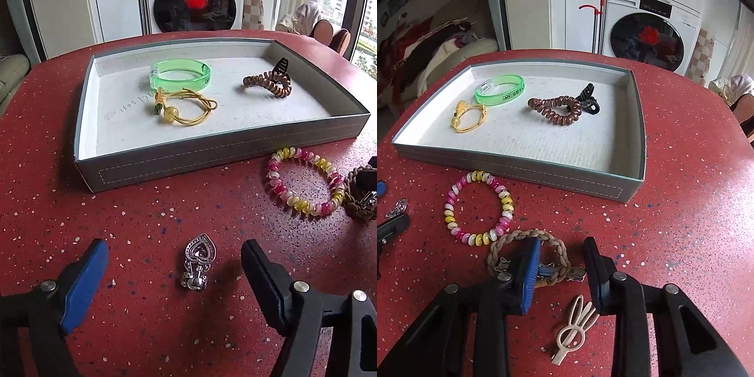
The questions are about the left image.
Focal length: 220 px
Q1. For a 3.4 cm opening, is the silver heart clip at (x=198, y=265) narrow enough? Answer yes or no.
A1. yes

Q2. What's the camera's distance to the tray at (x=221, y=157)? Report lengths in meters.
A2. It's about 0.158 m away.

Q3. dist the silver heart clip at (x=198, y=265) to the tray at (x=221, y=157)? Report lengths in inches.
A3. Looks like 3.1 in.

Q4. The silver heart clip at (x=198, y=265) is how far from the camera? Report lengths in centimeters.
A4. Somewhere near 11.9 cm.

